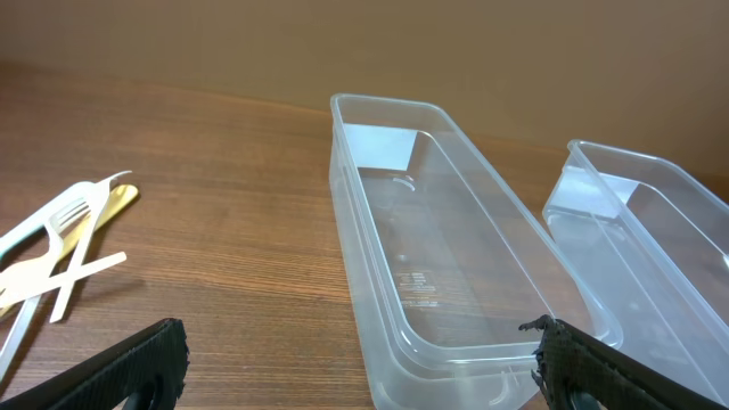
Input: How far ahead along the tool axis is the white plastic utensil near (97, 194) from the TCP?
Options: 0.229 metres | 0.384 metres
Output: 0.229 metres
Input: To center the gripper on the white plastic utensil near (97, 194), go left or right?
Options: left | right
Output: left
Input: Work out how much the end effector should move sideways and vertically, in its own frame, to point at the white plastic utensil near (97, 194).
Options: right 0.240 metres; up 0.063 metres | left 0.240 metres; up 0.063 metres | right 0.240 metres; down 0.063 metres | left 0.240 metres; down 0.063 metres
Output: left 0.240 metres; down 0.063 metres
